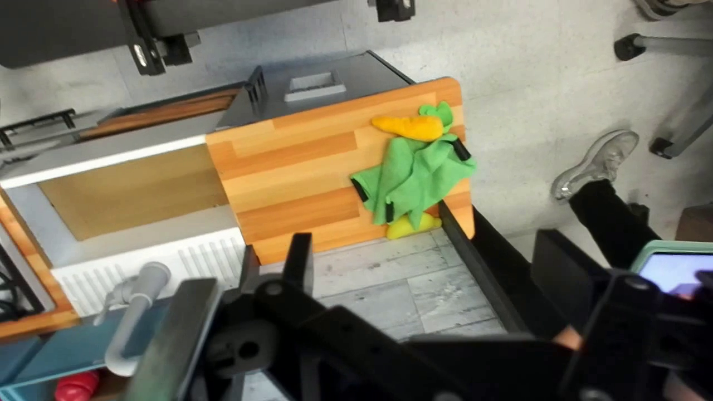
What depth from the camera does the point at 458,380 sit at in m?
0.07

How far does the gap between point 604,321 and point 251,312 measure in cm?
8.7

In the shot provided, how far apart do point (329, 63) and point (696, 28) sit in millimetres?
1072

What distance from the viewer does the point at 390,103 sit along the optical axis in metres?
0.60

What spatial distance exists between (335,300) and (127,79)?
2.945ft

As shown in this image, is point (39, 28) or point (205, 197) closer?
point (39, 28)

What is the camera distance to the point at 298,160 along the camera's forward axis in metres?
0.63

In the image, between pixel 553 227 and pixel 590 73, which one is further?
pixel 553 227

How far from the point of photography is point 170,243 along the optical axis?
26.89 inches

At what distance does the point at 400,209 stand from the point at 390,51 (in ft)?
2.12

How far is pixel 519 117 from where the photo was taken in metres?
1.25

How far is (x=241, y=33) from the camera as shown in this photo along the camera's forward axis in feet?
3.52

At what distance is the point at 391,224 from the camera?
26.83 inches

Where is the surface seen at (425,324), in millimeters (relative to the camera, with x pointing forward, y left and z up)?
(523, -89, -158)

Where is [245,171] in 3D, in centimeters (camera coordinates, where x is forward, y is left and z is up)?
(62.7, 16.9, 4.5)

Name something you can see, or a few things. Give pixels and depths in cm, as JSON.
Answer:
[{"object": "faucet", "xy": [146, 292], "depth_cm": 63.5}]

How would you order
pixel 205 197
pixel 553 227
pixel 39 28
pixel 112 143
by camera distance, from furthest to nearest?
pixel 553 227
pixel 205 197
pixel 112 143
pixel 39 28

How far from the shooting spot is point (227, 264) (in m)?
0.72
